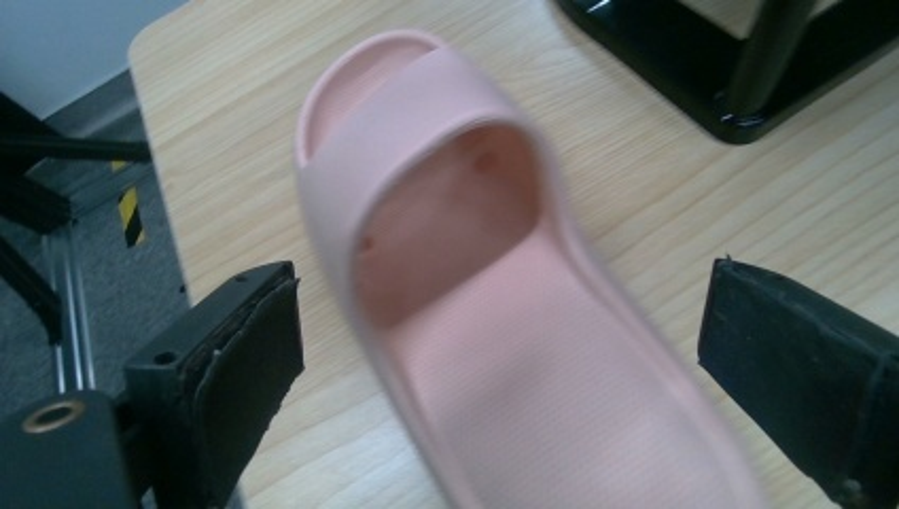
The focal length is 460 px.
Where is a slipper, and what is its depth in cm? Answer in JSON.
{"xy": [556, 412], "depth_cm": 17.1}
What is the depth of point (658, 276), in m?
0.184
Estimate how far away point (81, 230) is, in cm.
113.6
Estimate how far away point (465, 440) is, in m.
0.175
